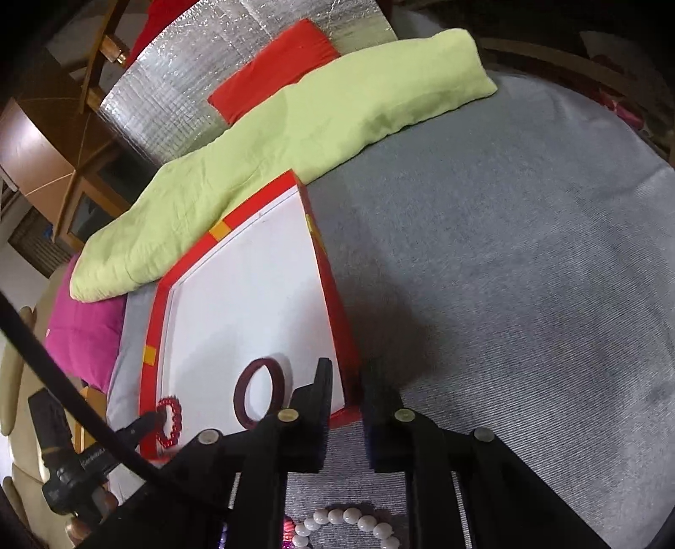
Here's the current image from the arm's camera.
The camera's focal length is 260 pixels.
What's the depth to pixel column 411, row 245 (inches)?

Pixel column 411, row 245 sits about 6.9 inches away.

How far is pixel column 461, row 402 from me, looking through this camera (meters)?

It's roughly 0.113 meters from the lens.

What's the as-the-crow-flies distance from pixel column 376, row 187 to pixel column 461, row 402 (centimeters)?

That's roughly 19.6 centimeters.

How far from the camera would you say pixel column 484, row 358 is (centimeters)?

Looks like 11.8 centimeters.

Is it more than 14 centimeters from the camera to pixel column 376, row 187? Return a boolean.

true

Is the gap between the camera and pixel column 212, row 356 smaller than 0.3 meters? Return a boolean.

true

